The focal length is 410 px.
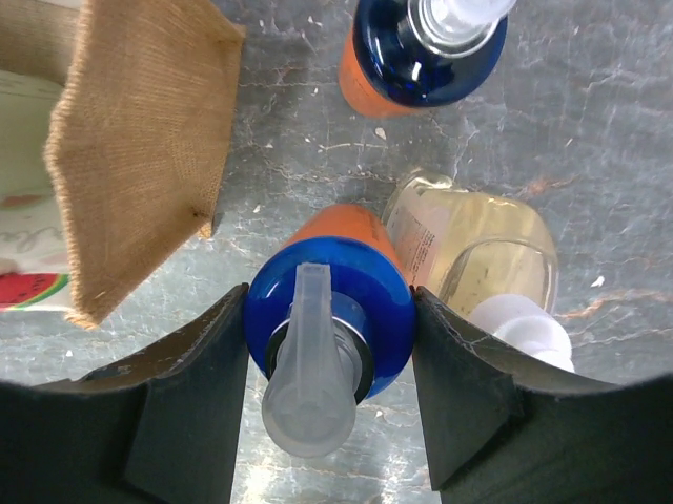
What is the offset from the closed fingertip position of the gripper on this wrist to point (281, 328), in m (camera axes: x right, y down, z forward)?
(-0.013, 0.003, -0.039)

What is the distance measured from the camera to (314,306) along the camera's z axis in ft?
0.336

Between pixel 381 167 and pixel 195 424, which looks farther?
pixel 381 167

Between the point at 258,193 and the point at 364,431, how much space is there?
0.716 feet

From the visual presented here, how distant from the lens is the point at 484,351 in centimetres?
8.8

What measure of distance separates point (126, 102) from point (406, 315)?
0.131m

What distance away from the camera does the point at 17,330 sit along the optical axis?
1.026 ft

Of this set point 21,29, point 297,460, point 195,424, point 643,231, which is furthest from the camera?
point 297,460

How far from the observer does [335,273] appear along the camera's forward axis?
124mm

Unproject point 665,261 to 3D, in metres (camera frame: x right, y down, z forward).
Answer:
(0.257, 0.007, 0.318)

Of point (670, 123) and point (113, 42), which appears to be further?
point (670, 123)

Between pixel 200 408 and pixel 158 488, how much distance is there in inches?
0.66

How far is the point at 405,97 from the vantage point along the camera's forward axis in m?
0.151

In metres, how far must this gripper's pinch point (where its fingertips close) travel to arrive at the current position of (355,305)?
0.027

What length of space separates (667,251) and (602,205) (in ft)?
0.228

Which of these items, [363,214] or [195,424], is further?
[363,214]

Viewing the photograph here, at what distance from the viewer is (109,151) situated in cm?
15.9

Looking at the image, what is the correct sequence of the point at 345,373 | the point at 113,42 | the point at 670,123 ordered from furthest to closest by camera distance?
the point at 670,123
the point at 113,42
the point at 345,373

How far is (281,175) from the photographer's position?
289 mm

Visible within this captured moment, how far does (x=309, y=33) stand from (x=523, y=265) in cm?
20.5

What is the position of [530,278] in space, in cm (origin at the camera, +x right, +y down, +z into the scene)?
(7.0, 0.9, 14.7)

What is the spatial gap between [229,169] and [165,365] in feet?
0.738

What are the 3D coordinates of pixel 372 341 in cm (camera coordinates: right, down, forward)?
(1.1, 2.7, 12.5)

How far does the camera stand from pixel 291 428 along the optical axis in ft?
0.319

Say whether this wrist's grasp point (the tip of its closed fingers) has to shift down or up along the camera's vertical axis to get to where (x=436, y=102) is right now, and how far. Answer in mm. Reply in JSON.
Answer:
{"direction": "up", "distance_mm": 73}

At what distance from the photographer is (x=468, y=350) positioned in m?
0.088

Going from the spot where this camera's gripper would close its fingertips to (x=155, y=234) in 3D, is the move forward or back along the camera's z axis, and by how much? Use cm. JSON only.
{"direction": "forward", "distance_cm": 6.9}
